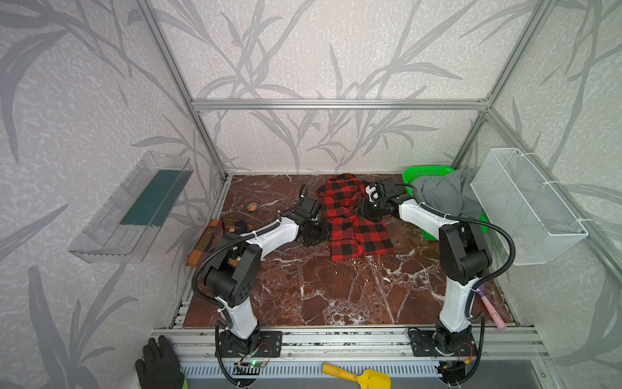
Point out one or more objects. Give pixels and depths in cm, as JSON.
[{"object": "small orange round object", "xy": [251, 207], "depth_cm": 110.6}]
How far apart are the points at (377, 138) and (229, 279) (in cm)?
90.8
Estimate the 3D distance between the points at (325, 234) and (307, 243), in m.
0.075
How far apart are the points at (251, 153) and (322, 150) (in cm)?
35.5
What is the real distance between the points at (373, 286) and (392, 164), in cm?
64.6
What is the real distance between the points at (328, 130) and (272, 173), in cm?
39.5
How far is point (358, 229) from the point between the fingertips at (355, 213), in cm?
6.5
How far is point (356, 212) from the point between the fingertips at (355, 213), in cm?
7.9
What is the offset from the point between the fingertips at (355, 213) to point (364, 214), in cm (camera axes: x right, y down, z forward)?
2.0, -0.3, -10.0
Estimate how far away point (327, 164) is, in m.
1.252
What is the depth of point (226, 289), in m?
0.477
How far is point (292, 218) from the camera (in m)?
0.691
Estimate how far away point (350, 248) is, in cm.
92.6
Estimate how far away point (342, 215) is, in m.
1.041
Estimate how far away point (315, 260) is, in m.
0.949
